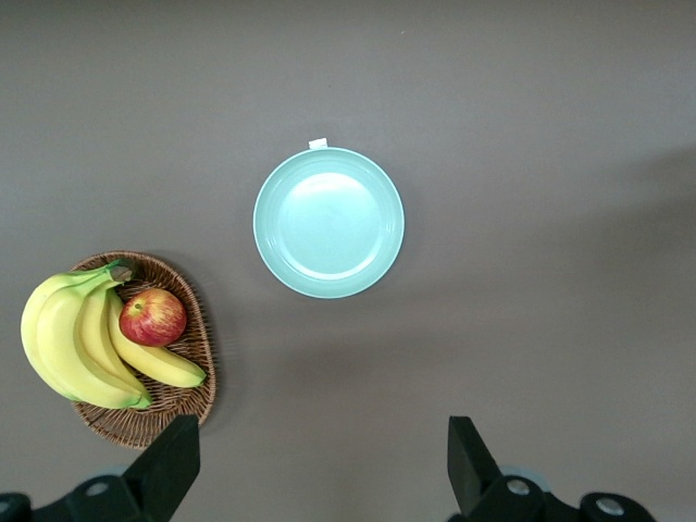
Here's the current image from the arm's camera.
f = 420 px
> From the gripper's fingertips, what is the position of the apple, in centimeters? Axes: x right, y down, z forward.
(-23.5, 0.0, 35.6)
